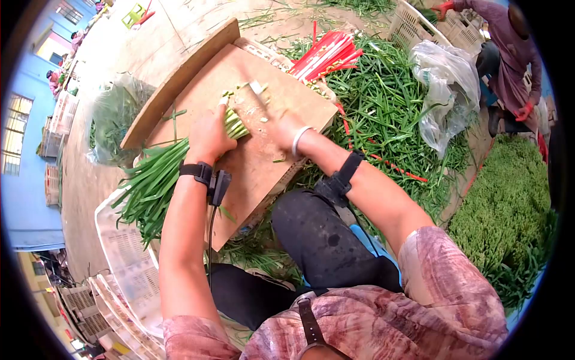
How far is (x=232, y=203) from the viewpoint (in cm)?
39.6

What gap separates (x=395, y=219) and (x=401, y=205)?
0.02 metres

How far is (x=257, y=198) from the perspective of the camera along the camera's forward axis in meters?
0.39

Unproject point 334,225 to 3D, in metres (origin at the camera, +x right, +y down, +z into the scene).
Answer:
(0.102, 0.109, 0.342)

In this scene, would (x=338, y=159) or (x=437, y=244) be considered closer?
(x=437, y=244)

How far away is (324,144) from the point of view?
10.71 inches

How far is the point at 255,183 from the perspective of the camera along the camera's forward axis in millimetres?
395

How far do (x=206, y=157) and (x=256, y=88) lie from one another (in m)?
0.23

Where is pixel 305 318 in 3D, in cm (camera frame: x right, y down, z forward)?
(3.2, 21.1, 19.8)

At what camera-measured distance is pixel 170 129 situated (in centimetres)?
43.7

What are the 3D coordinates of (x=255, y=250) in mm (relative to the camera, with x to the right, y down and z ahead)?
(-116, 346, 732)

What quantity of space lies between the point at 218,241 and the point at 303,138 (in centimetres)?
31.2

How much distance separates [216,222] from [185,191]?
174 millimetres

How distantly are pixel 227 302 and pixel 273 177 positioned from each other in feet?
1.11

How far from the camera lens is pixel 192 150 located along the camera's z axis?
11.58 inches

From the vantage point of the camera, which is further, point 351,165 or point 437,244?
point 351,165

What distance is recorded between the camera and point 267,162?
398mm

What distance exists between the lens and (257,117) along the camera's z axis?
410 mm

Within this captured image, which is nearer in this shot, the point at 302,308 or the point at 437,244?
the point at 437,244

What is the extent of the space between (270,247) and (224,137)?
21.97 inches

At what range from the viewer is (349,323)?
145 mm
